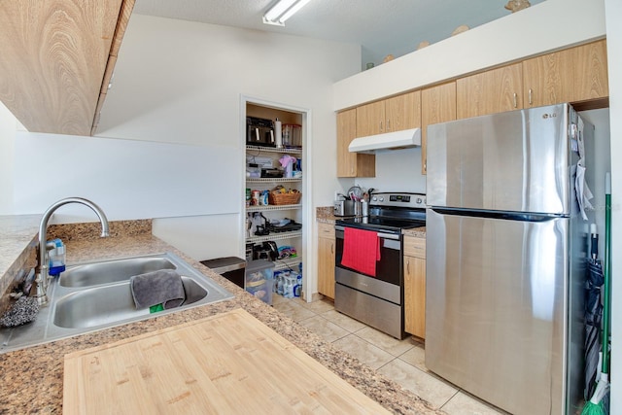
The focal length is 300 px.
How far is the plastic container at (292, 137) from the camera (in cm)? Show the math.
Edges: (292, 123), (292, 147)
True span: about 27.7 cm
Span in the image = 147 - 123 = 24 px
Depth = focal length * true span / span in the image = 300 * 27.7 / 24 = 346.2 cm
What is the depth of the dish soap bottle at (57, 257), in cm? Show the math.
Edges: (55, 238), (57, 276)
True span: about 15.8 cm
Span in the image = sqrt((57 - 55)^2 + (276 - 238)^2) = 38 px
Depth = focal length * true span / span in the image = 300 * 15.8 / 38 = 124.7 cm
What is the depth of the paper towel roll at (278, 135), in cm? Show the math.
Edges: (278, 118), (278, 148)
True span: about 31.7 cm
Span in the image = 148 - 118 = 30 px
Depth = focal length * true span / span in the image = 300 * 31.7 / 30 = 317.0 cm
